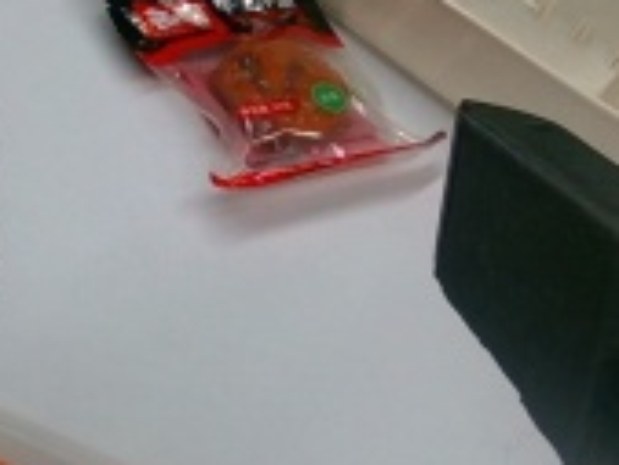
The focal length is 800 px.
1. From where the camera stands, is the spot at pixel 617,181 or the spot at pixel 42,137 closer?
The spot at pixel 617,181 is the nearer one.
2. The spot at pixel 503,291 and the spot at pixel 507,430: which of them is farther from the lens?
The spot at pixel 507,430 lies farther out.
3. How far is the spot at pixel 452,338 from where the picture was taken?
It's 12.3 inches away.
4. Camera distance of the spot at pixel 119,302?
Depth: 10.8 inches.
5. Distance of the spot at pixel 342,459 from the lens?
The camera is 10.4 inches from the spot at pixel 342,459.
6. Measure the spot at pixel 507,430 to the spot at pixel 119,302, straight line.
Roughly 5.5 inches.
